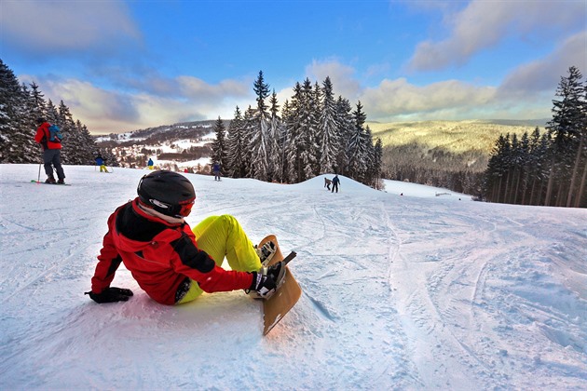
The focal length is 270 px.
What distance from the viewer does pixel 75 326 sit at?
229 centimetres

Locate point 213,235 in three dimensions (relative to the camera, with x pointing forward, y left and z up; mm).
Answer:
(2668, 799, -407)

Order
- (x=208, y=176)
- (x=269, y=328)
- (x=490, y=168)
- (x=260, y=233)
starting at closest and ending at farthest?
(x=269, y=328), (x=260, y=233), (x=208, y=176), (x=490, y=168)

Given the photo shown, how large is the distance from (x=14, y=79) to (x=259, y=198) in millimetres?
44376

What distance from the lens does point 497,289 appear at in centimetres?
346

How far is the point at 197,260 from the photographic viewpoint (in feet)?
6.67

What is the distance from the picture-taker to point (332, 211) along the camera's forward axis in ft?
27.8

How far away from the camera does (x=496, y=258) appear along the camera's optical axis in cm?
455

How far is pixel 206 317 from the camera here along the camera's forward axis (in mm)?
2459

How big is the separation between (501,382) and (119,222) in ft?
10.8

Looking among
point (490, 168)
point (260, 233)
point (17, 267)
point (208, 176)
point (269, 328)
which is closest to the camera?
point (269, 328)

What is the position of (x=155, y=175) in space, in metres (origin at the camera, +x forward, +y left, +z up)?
(2.16, 1.13, 0.16)

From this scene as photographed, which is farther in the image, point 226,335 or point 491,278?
point 491,278

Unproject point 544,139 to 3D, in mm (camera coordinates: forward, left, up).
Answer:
(39875, -37663, 8455)

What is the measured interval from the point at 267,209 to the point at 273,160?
32.0m

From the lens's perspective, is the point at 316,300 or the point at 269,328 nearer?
the point at 269,328

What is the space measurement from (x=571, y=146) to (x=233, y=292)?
4080 centimetres

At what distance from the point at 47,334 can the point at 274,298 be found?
1899mm

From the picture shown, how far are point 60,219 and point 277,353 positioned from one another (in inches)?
248

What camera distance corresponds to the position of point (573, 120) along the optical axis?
1078 inches

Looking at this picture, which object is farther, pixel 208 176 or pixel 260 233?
pixel 208 176

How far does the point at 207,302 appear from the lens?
2680 mm

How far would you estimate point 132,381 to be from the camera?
5.89ft
